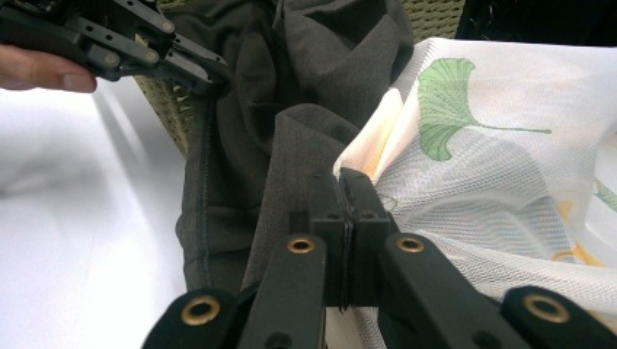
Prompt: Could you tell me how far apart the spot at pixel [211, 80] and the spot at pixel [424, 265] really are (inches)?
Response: Approx. 8.5 inches.

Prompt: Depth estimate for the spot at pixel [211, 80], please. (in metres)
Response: Approx. 0.236 metres.

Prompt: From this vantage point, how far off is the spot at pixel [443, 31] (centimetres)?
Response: Approx. 40.0 centimetres.

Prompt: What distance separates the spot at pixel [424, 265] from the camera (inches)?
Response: Approx. 2.5 inches.

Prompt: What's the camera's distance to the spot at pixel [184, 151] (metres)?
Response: Approx. 0.317 metres.

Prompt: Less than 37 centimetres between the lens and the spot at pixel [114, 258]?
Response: Yes.

